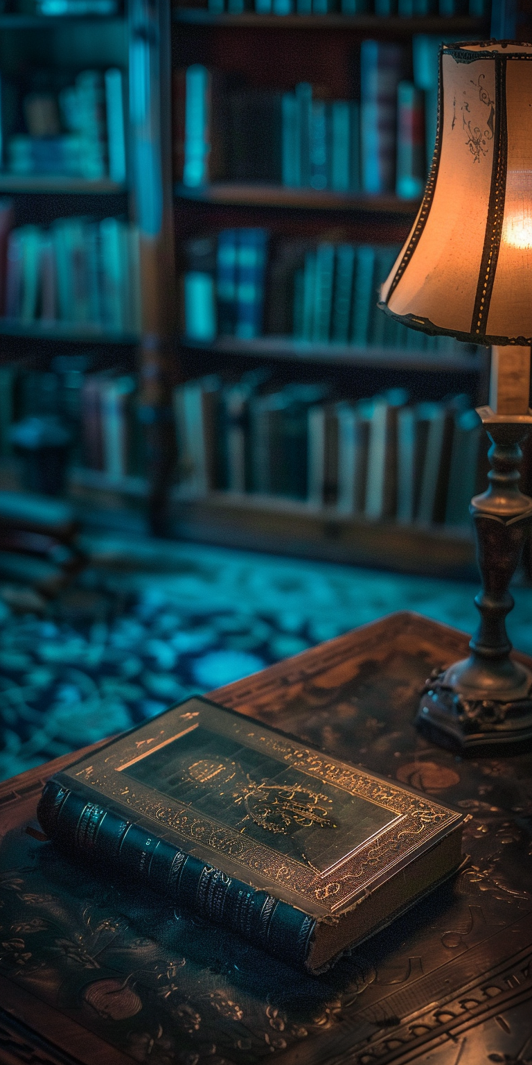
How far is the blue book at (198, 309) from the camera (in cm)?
293.2
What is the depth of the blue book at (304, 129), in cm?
270.1
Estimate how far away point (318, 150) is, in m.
2.70
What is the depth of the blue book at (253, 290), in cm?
285.5
